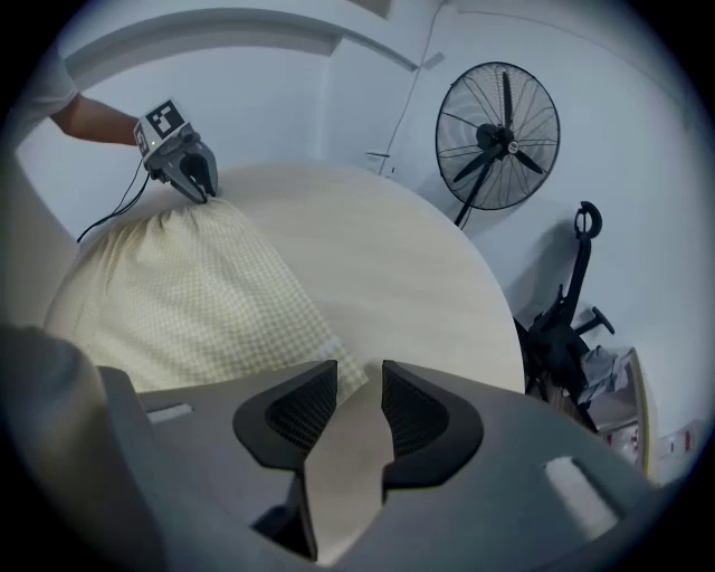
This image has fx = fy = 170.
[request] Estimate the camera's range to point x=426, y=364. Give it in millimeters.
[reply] 130 millimeters
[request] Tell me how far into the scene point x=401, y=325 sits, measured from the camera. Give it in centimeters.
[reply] 15.2 centimeters
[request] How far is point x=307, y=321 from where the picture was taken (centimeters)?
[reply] 13.9 centimeters
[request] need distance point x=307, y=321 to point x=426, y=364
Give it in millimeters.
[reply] 109 millimeters
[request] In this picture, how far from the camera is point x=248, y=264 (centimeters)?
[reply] 16.8 centimeters
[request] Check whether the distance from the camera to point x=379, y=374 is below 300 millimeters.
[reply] yes
